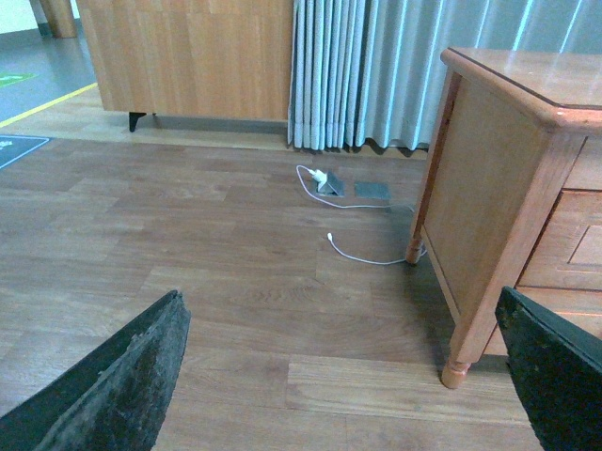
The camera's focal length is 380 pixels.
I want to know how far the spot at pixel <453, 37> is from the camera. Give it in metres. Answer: 1.356 m
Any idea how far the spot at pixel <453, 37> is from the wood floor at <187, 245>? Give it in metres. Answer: 1.192 m
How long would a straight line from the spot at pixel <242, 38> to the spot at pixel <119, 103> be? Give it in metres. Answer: 0.634 m
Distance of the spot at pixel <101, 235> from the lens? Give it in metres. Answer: 1.044 m
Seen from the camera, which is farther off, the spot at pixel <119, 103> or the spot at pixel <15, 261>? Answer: the spot at pixel <119, 103>
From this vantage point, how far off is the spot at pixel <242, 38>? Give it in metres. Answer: 1.445 m
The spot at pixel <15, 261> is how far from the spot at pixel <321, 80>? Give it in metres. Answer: 1.136 m
